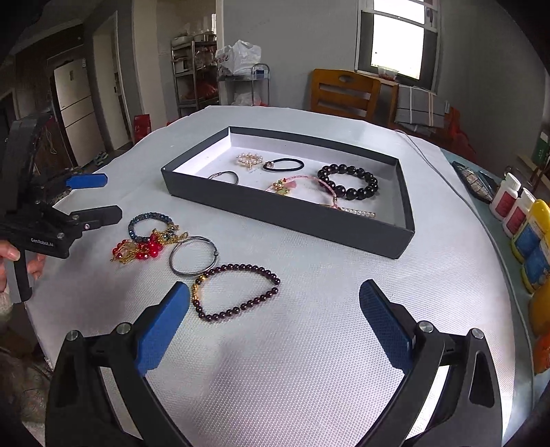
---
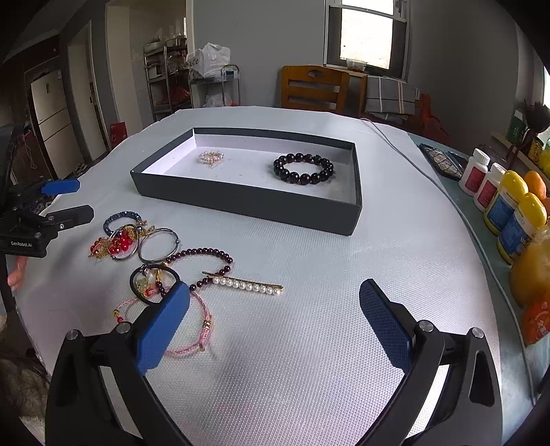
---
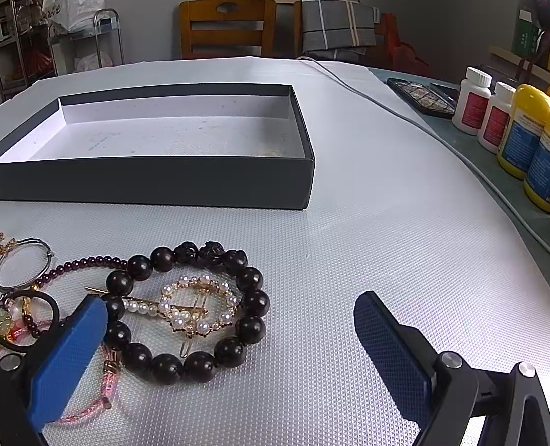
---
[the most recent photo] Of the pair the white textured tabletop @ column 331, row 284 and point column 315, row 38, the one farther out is point column 315, row 38.
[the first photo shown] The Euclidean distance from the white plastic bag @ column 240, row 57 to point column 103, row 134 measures 278.7 cm.
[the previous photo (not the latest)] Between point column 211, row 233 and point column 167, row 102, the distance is 265.6 cm.
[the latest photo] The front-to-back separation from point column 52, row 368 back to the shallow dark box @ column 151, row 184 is 14.0 cm.
